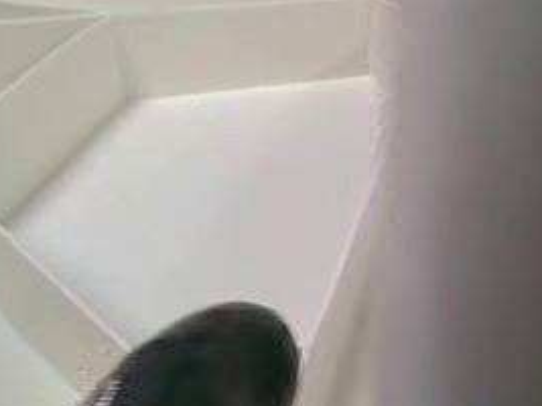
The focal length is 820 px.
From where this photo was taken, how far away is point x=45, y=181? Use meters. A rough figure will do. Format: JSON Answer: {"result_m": 0.28}
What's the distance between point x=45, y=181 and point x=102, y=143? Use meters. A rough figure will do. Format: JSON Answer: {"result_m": 0.03}
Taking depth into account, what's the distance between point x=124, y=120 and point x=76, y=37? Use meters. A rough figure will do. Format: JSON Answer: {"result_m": 0.03}
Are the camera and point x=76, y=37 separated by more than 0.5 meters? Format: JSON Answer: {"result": false}
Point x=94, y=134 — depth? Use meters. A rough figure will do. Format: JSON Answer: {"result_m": 0.31}
